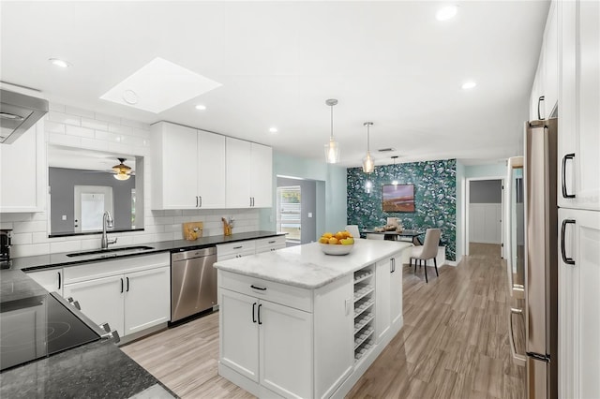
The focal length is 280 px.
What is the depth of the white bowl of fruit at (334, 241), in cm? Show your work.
Opposite edges: (318, 242), (354, 242)
True size ≈ 32.1 cm
Size in pixels = 354 − 318 = 36 px
Depth = focal length × true size / size in pixels = 280 × 32.1 / 36 = 249.7 cm
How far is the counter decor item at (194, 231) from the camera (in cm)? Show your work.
Opposite edges: (182, 231), (203, 231)
True size ≈ 28.7 cm
Size in pixels = 203 − 182 = 21 px
Depth = focal length × true size / size in pixels = 280 × 28.7 / 21 = 382.7 cm
